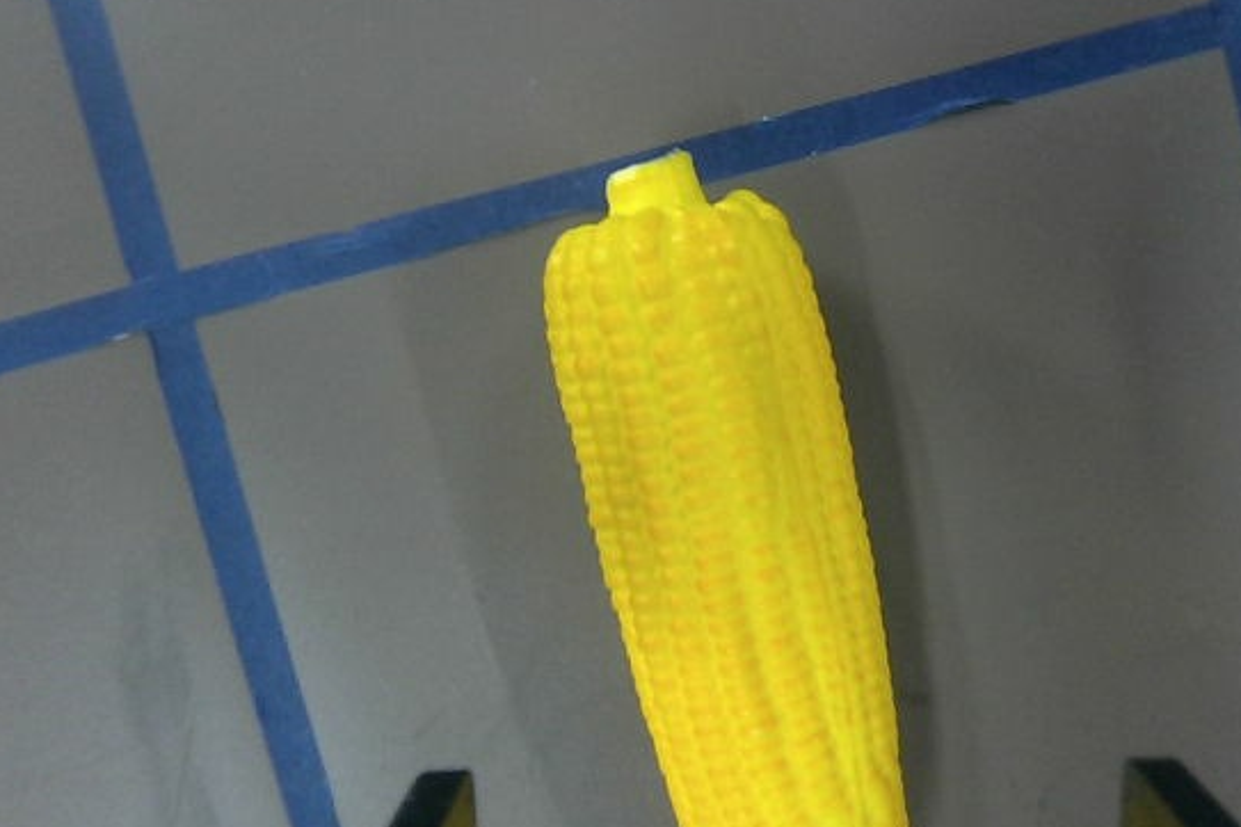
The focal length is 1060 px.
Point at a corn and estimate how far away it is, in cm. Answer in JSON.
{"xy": [686, 330], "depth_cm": 17.8}
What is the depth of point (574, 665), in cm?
22.5
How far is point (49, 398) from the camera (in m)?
0.213
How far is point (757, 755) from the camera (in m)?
0.186
